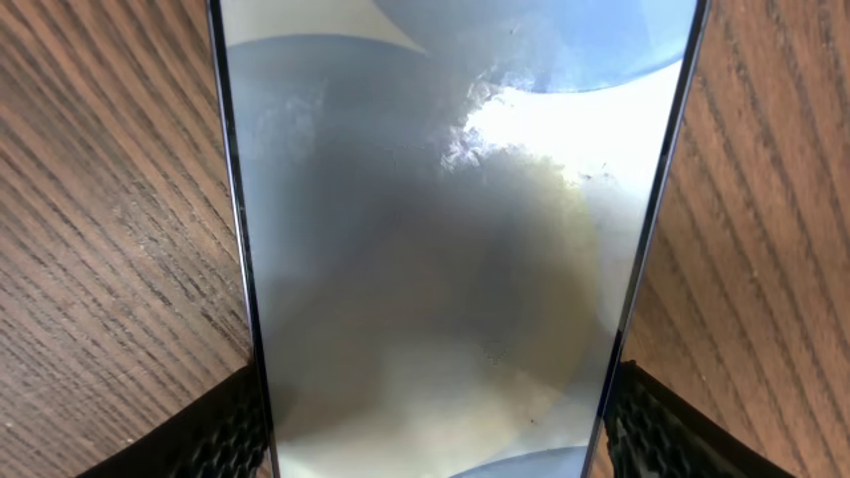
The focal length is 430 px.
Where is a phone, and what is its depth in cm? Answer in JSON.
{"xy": [453, 126], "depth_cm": 7.6}
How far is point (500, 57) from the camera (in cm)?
7.2
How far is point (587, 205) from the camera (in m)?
0.083
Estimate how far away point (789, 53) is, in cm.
7.9
